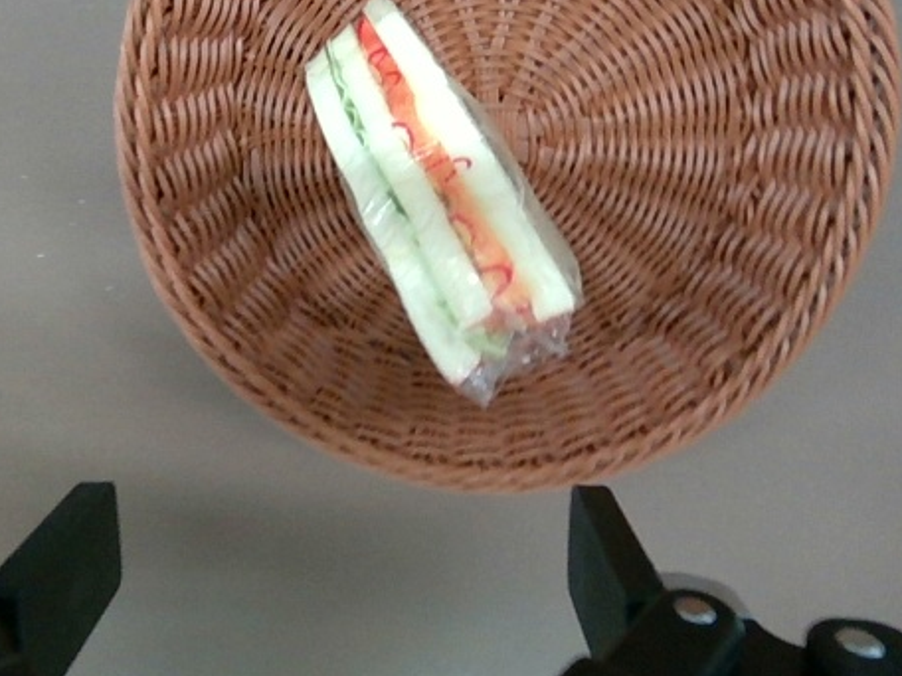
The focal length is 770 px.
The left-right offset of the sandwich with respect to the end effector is 0.024 metres to the right.
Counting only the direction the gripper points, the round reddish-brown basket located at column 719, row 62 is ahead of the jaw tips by 0.170 metres.
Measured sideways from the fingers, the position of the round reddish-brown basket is 0.141 metres to the right.
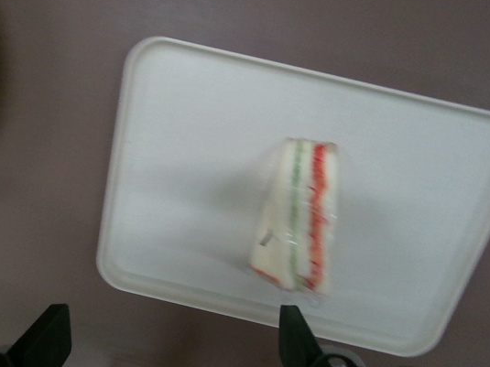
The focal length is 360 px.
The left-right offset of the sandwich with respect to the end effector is 0.110 metres to the right.
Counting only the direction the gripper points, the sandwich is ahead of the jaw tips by 0.196 metres.
